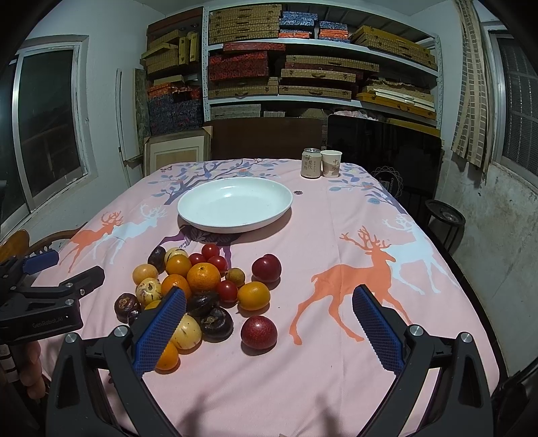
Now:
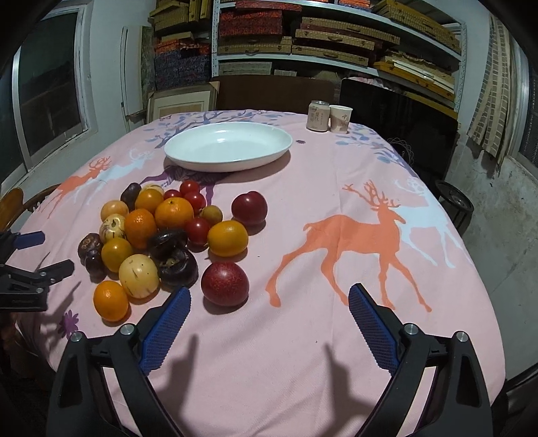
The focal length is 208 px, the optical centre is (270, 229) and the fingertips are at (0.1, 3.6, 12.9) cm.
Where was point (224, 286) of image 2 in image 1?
[261, 335]
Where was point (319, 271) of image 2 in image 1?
[327, 314]
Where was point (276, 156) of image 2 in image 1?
[281, 214]
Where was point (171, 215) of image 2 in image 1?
[203, 280]
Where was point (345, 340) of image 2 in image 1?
[353, 363]
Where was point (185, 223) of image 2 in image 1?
[216, 285]
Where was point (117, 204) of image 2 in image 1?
[147, 268]
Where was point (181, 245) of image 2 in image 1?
[217, 305]
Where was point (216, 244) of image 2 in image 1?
[245, 302]
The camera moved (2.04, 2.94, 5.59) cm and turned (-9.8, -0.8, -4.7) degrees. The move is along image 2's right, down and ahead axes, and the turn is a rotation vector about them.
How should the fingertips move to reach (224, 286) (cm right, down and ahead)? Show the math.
Same point in image 1: (261, 335)
Lens distortion: small
Without the rotation = (261, 335) rotated by (9.8, 0.8, 4.7) degrees = (258, 293)
Shift in x = 258 − 224 = 34 px
Pixels from centre = 258 − 270 = -12 px
Depth = (focal length × move right − pixels from centre × move ahead) ÷ shift = (208 × 2.04 − (-12) × 5.59) ÷ 34 = (424.32 − (-67.08)) ÷ 34 = 491.4 ÷ 34 = 14.5 cm
Right of the camera ≈ -3.3 cm
Down from the camera ≈ 4.2 cm
Offset = (right, down, depth) − fingertips = (-3.3, 4.2, 14.5) − (0.1, 3.6, 12.9) = (-3.4, 0.6, 1.6) cm
Between the fingers? maybe
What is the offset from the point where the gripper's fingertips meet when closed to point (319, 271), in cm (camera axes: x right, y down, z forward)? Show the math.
Same point in image 1: (327, 314)
Lens distortion: small
Without the rotation = (327, 314) rotated by (9.8, 0.8, 4.7) degrees = (322, 279)
Shift in y = 279 − 271 = 8 px, too small to triangulate
Estimated depth ≈ 19.9 cm
Right of the camera ≈ 4.8 cm
Down from the camera ≈ 4.2 cm
Offset = (right, down, depth) − fingertips = (4.8, 4.2, 19.9) − (0.1, 3.6, 12.9) = (4.7, 0.6, 7.0) cm
Between the fingers? no
